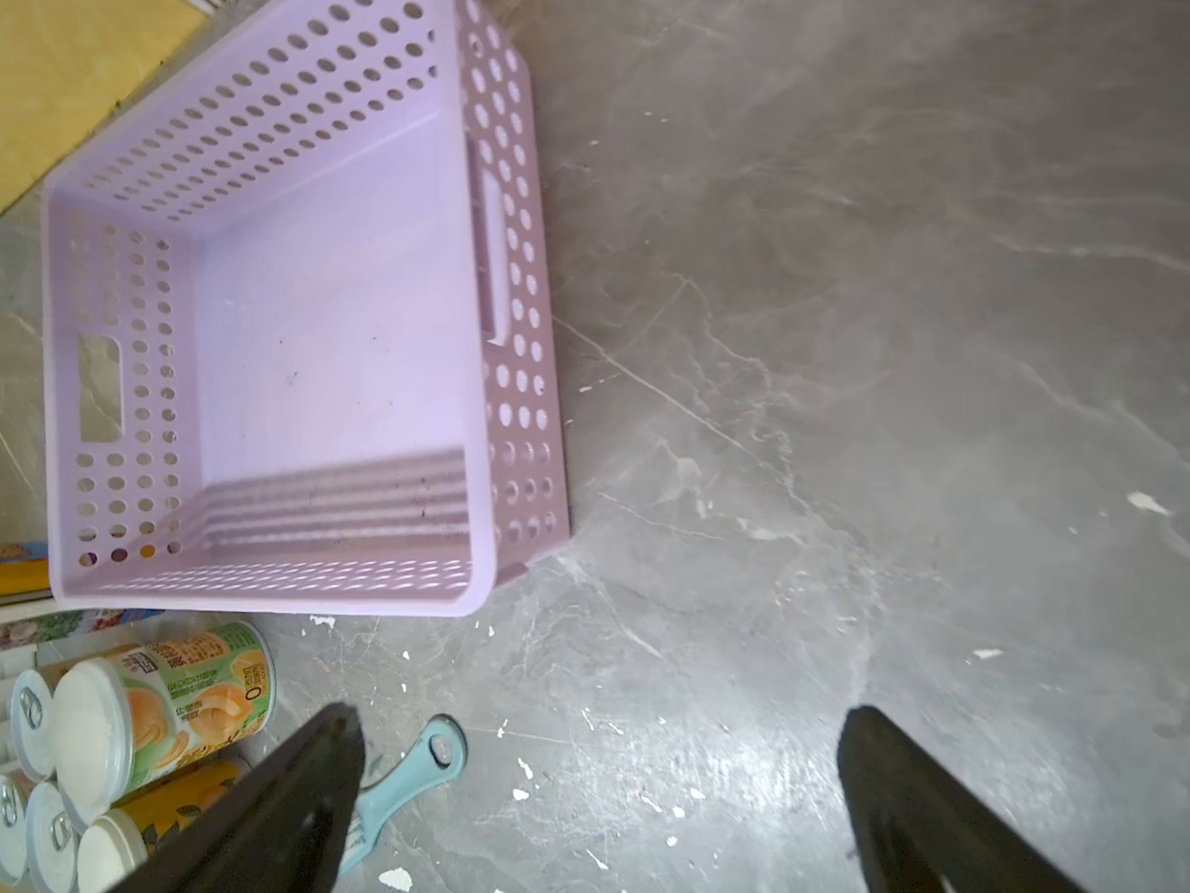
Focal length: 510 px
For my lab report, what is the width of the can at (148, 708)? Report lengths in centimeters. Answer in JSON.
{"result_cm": 7.3}
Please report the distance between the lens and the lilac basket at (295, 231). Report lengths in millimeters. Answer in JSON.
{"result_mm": 353}
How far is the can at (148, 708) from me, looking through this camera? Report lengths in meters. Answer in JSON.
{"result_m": 0.291}
